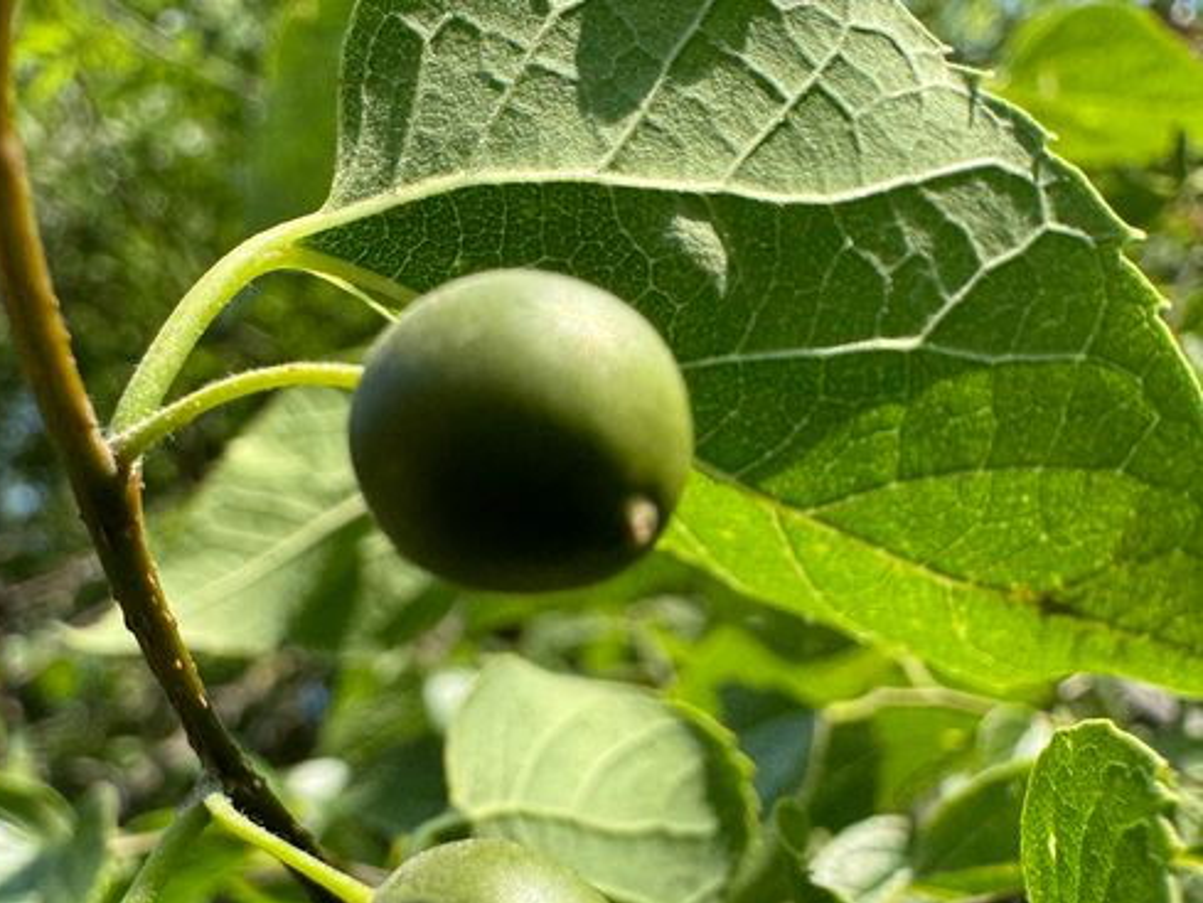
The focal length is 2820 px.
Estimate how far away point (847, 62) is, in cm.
8.9
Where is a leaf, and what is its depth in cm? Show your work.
Location: (281, 547)
Endpoints: (99, 650), (360, 498)
Size in the image = sqrt((360 - 99)**2 + (650 - 498)**2) = 302 px
Actual size ~ 1.5 cm
Depth = focal length * actual size / size in the image = 2820 * 1.5 / 302 = 14.0 cm
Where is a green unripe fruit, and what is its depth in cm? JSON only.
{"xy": [522, 431], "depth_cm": 8.0}
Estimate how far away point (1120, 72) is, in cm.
14.4
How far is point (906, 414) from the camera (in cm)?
9.2
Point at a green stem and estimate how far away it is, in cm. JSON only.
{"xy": [222, 294], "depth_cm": 8.8}
